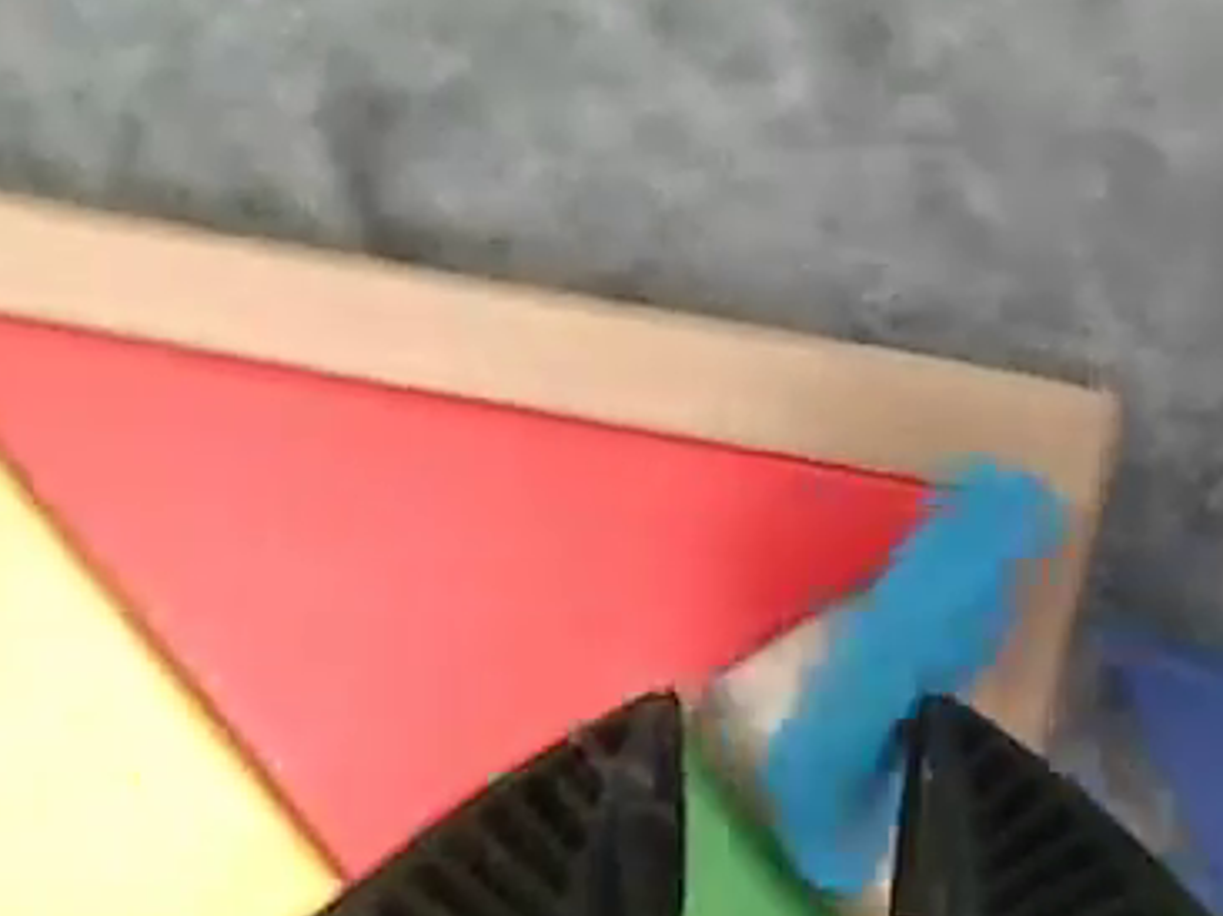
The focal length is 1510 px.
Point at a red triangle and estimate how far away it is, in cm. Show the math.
Position in the image: (405, 586)
Opposite edges: (328, 849), (411, 392)
Apparent size = √((411 − 328)² + (849 − 392)²) = 464 px
Actual size ≈ 4.4 cm
Depth = focal length × actual size / apparent size = 1510 × 4.4 / 464 = 14.3 cm
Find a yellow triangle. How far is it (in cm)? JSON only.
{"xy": [58, 854], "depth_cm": 14.3}
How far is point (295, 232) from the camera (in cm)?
14.2
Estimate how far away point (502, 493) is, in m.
0.137
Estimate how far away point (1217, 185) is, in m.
0.138
